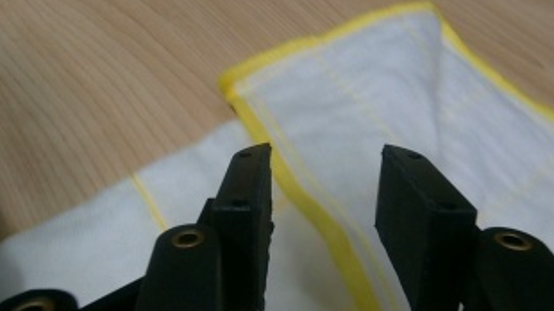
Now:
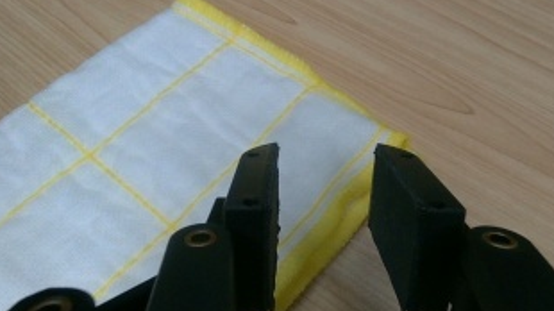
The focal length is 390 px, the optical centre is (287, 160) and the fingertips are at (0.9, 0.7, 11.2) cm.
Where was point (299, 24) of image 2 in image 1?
[547, 69]
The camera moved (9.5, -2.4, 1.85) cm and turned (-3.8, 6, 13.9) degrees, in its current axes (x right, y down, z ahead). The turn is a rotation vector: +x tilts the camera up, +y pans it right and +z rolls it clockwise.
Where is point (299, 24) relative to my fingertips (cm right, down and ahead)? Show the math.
Same point in image 1: (547, 69)
Lens distortion: small
With the camera's turn undone = (547, 69) rotated by (3.8, -6, -13.9) degrees = (466, -6)
Parallax in x = 466 - 299 = 167 px
Pixels from centre = 466 - 287 = 179 px
Depth = (focal length * move right - pixels from centre * move ahead) / parallax = (390 * 9.5 - 179 * 1.85) / 167 = (3705 - 331.15) / 167 = 3373.85 / 167 = 20.2 cm
Right of the camera = (x - centre x) * depth / focal length = (299 - 287) * 20.2 / 390 = 0.6 cm
Down from the camera = (y - centre y) * depth / focal length = (24 - 160) * 20.2 / 390 = -7.0 cm
From the fingertips = (right, down, depth) - fingertips = (0.6, -7.0, 20.2) - (0.9, 0.7, 11.2) = (-0.3, -7.7, 9.0) cm
Would closing now pinch that exact spot? no
